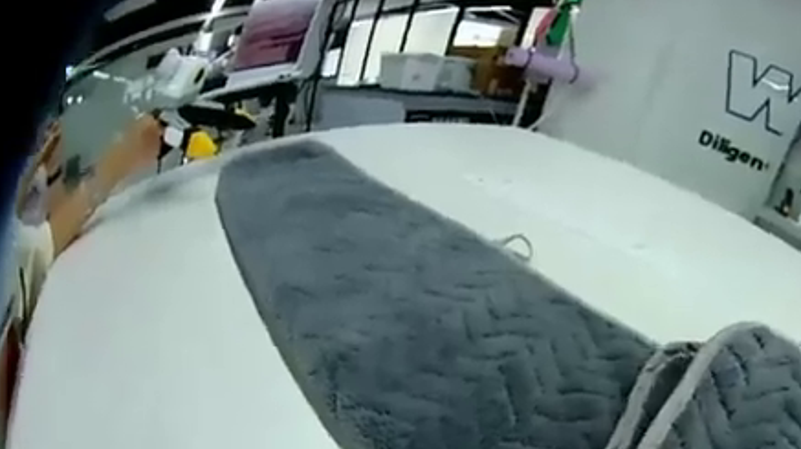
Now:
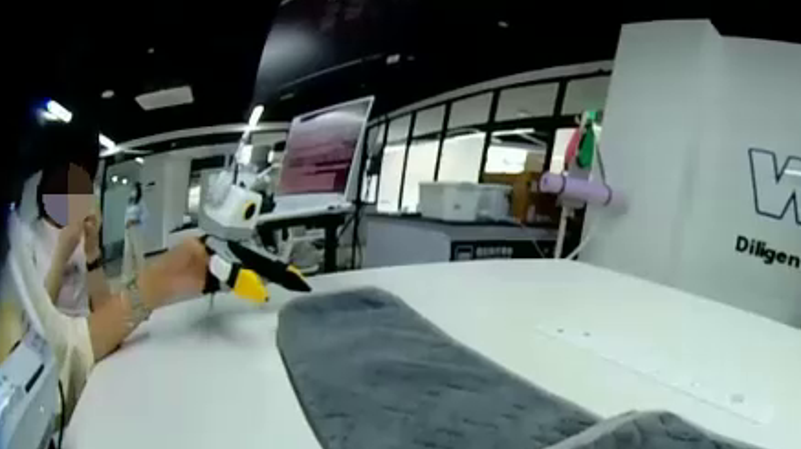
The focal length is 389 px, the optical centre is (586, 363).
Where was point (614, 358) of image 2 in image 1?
[527, 200]
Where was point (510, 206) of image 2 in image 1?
[472, 78]
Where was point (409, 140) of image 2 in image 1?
[378, 14]
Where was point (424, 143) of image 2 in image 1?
[393, 17]
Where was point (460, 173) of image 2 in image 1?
[427, 45]
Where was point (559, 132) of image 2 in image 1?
[535, 11]
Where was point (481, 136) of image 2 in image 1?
[454, 11]
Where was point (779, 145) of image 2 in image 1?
[762, 53]
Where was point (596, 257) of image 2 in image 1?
[555, 130]
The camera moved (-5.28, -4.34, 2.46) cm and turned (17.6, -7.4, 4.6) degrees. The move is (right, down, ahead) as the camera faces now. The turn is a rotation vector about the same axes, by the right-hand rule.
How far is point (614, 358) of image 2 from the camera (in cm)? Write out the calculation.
Same point in image 1: (527, 200)
Lens distortion: too large to triangulate
Depth by eye ≈ 44.4 cm
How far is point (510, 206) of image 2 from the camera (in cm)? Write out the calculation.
Same point in image 1: (472, 78)
Lens distortion: too large to triangulate
Depth by eye ≈ 277.2 cm
